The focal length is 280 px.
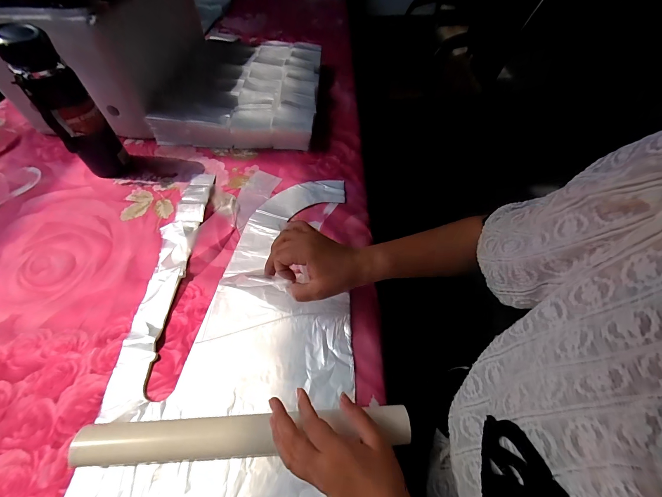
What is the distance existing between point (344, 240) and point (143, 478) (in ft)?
1.309

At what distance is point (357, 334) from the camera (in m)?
0.407

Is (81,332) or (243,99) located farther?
(243,99)

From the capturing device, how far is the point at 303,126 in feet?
1.958

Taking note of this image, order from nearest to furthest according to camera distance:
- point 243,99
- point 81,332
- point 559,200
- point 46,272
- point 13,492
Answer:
point 559,200 < point 13,492 < point 81,332 < point 46,272 < point 243,99

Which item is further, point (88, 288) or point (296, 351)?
point (88, 288)

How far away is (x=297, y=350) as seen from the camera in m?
0.392

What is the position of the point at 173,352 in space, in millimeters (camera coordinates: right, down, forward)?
(-216, 143, 385)

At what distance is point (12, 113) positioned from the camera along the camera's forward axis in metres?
0.641

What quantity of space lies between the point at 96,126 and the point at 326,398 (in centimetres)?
59.7

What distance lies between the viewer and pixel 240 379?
1.200 ft

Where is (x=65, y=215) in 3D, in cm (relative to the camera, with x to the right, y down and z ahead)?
(-46.8, -5.9, 49.6)

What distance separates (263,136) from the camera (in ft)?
2.008

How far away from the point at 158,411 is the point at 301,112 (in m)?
0.588

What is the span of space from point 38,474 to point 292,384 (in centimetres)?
28.1

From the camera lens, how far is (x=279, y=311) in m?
0.422

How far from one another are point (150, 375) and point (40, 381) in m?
0.131

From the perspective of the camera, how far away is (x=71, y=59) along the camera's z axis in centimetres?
49.4

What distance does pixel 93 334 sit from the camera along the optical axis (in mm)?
392

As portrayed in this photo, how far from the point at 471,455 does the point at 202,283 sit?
0.411 meters

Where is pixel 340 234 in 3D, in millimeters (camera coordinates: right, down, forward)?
(17, -26, 505)

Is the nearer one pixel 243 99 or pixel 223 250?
pixel 223 250

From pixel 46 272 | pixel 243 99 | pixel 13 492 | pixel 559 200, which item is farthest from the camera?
pixel 243 99
